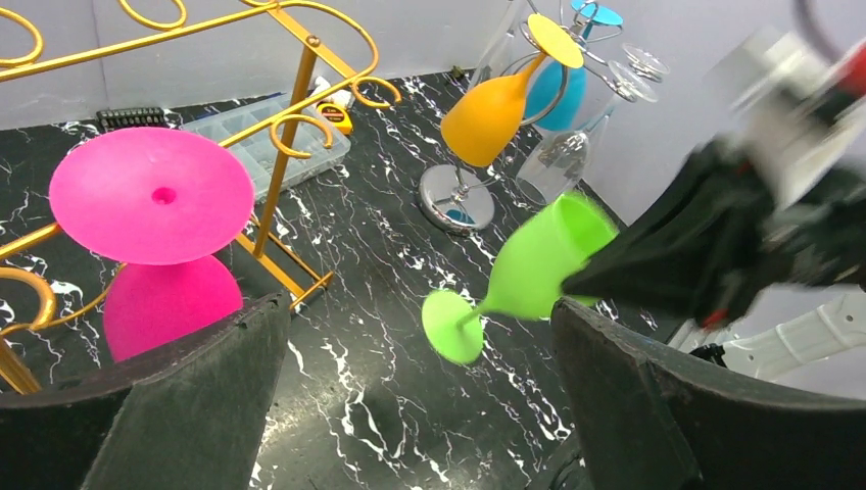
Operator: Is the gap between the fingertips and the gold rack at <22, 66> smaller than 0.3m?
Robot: yes
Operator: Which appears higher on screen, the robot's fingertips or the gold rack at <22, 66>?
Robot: the gold rack at <22, 66>
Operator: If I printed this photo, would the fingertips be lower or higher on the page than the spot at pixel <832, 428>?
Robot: higher
